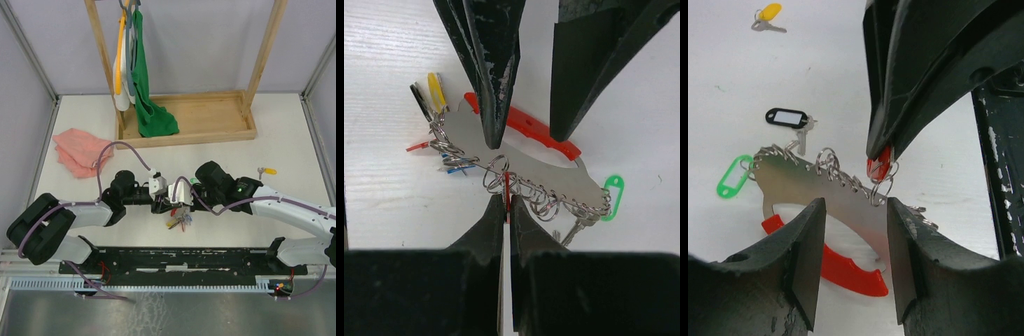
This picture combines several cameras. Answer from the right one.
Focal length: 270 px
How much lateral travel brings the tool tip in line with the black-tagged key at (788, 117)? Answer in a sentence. In the left-right direction, the black-tagged key at (788, 117) is displaced from the claw by 7.4 cm left.
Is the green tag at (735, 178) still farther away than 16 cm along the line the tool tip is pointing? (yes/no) No.
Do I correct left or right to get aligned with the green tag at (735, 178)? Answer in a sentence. Relative to the gripper, the green tag at (735, 178) is on the left.
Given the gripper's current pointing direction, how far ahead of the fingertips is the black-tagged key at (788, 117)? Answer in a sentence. Ignoring sideways offset, the black-tagged key at (788, 117) is ahead of the fingertips along the approach axis by 15.6 cm.
